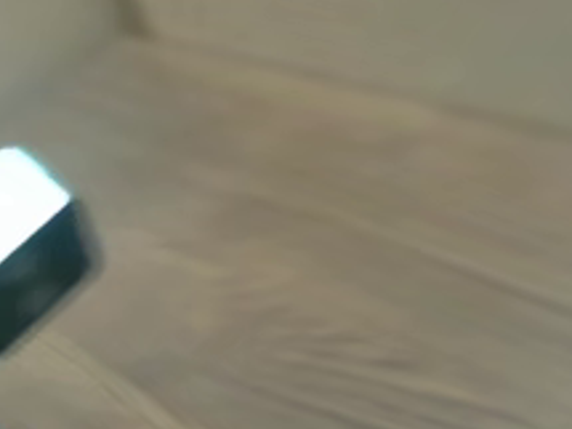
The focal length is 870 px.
- the surface at (283, 379) to the surface at (400, 153) straight line (centimetres): 25.5
- relative depth the surface at (160, 30) wrt the surface at (344, 155) (centimetres): 29.0
- depth gap the surface at (416, 177) vs the surface at (283, 379) (centimetres): 13.4
